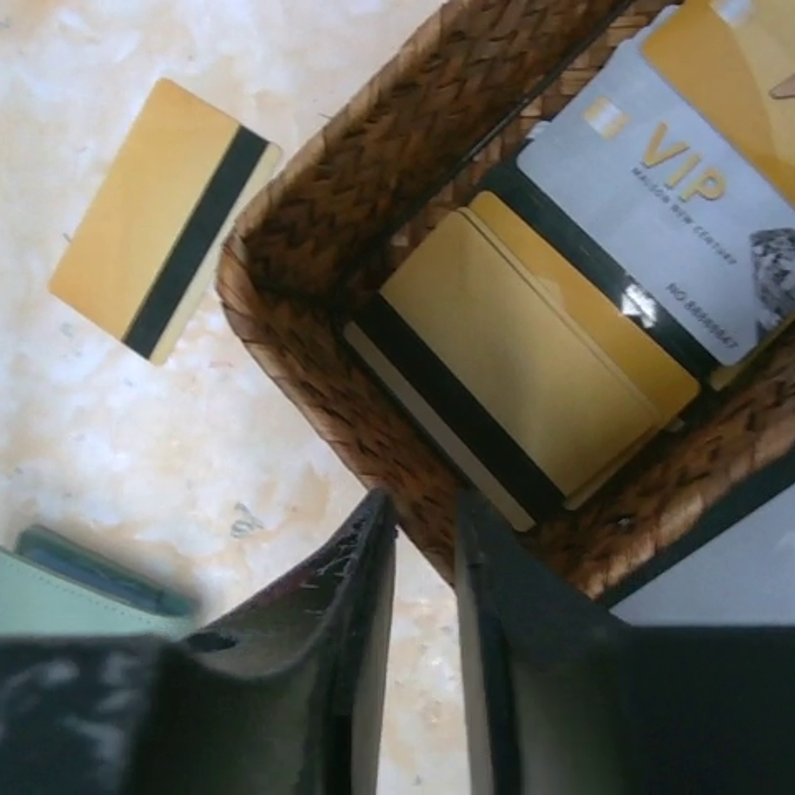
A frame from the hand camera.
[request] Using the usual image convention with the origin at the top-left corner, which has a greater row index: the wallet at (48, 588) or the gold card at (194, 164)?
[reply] the wallet
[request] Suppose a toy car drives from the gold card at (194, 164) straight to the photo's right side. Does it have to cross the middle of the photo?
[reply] yes
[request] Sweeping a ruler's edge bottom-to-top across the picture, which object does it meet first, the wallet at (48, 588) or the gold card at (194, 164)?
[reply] the wallet
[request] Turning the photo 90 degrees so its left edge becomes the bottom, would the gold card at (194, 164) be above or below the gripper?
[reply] below
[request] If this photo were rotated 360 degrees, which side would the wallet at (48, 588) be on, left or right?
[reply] left
